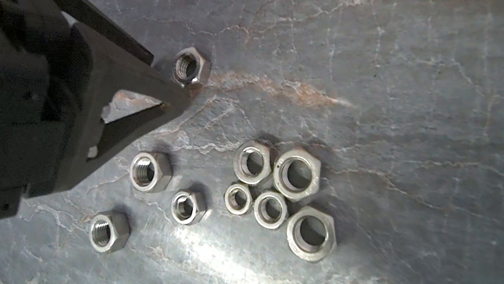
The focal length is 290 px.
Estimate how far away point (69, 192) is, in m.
0.219
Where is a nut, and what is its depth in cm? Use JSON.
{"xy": [312, 238], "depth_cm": 14.8}
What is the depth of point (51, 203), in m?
0.226
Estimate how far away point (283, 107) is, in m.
0.159
